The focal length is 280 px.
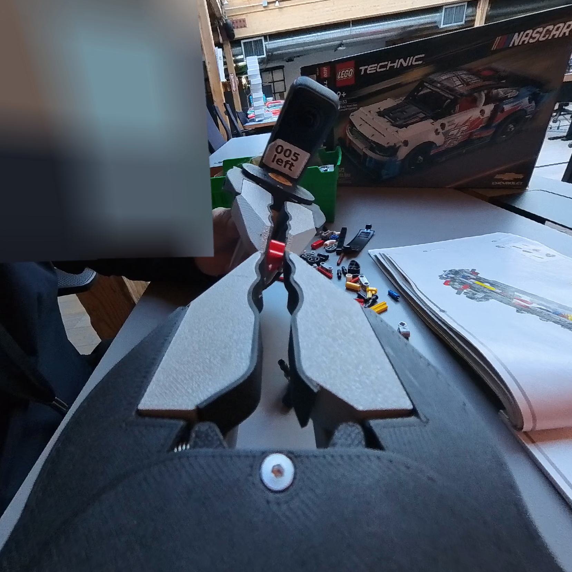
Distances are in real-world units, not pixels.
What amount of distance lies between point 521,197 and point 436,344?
1.458 ft

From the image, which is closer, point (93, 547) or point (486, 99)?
point (93, 547)

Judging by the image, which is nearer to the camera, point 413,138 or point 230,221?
point 230,221

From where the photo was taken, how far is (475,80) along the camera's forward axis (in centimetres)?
49.7

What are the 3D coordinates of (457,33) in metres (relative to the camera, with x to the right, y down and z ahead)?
(0.289, -0.429, 0.476)

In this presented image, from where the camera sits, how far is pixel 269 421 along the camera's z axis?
0.205 metres

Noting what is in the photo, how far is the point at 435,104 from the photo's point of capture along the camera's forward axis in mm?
542

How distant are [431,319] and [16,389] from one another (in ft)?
1.187

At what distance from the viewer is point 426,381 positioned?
0.073 metres

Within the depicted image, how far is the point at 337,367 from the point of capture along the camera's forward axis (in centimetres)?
7.5

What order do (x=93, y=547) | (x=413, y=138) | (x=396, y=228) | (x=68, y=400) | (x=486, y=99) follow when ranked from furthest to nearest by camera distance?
1. (x=413, y=138)
2. (x=486, y=99)
3. (x=396, y=228)
4. (x=68, y=400)
5. (x=93, y=547)

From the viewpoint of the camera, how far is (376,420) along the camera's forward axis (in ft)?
0.211

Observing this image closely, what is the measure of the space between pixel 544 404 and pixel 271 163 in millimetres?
275

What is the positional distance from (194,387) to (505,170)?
2.267ft

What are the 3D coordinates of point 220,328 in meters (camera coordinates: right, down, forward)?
(-0.021, 0.013, 0.086)

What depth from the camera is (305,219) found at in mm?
211

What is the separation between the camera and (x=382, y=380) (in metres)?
0.073

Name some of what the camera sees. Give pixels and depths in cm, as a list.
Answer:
- booklet [500, 308]: 25.3 cm
- set box [446, 111]: 53.8 cm
- green bin [325, 179]: 46.4 cm
